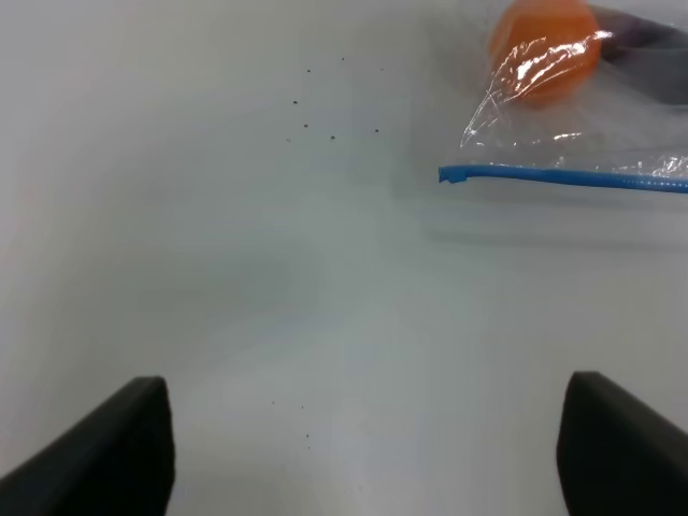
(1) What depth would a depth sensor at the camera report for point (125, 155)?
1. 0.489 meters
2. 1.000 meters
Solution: 1
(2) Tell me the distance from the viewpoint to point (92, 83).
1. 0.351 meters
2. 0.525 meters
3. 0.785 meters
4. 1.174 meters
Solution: 2
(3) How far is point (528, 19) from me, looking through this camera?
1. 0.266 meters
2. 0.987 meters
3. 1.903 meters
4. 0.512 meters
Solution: 4
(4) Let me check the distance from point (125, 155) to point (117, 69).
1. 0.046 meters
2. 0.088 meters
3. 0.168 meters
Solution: 2
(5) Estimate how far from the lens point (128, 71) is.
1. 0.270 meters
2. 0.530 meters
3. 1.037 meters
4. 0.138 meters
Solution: 2
